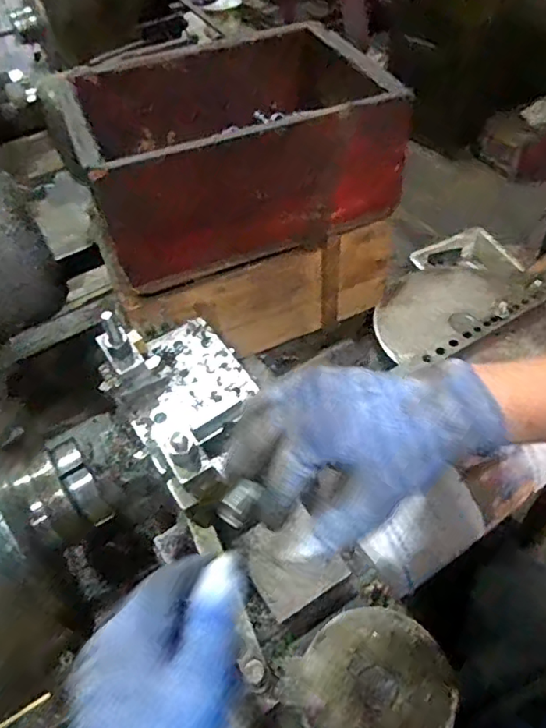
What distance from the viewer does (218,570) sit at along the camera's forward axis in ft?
0.900

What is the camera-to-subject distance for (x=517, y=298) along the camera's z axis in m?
0.625

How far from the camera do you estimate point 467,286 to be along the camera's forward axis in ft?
2.156

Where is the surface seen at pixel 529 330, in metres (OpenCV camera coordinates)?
(0.275, -0.036, 0.605)

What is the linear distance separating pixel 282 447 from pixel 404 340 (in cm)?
33.9

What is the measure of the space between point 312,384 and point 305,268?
445 mm

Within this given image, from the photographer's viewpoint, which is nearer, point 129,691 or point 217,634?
point 129,691

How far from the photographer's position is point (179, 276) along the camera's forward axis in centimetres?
63.9

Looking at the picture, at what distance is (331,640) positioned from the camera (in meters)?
0.399

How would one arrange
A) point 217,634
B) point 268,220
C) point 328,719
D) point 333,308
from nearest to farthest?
point 217,634 < point 328,719 < point 268,220 < point 333,308

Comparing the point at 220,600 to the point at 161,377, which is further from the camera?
the point at 161,377

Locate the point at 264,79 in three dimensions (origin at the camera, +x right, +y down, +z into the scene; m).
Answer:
(-0.012, -0.372, 0.736)

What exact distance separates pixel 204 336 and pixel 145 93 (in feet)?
1.184

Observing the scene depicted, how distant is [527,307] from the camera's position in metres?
0.602

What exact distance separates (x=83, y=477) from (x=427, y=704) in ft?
0.911

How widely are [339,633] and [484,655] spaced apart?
240 mm

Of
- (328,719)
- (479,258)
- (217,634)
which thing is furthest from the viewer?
(479,258)

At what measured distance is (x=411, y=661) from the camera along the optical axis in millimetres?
383

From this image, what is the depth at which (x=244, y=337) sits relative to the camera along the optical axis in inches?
29.93

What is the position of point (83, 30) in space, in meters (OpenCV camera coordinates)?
(-0.387, -0.679, 1.148)

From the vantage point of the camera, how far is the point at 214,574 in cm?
27.4

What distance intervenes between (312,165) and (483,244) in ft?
1.202
